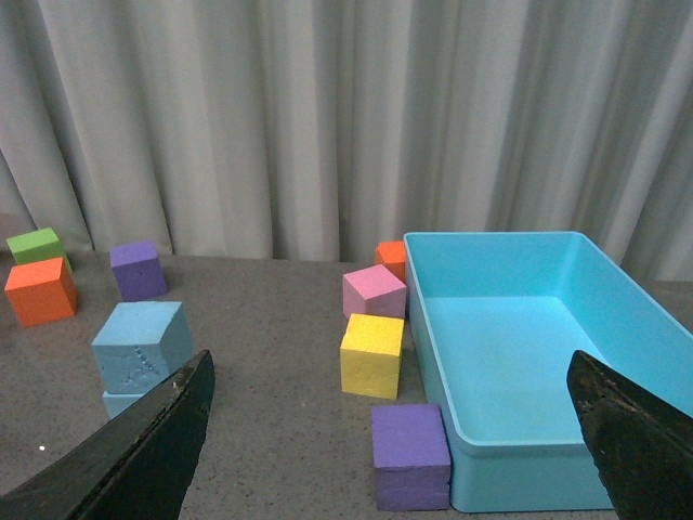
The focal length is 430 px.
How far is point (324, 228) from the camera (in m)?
0.681
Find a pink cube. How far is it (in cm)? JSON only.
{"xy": [374, 291], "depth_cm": 51.3}
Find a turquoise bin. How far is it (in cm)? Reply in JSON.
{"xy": [504, 303], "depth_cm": 60.0}
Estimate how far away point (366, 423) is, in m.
0.427
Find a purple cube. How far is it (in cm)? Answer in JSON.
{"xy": [409, 443], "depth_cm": 33.8}
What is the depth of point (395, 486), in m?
0.334
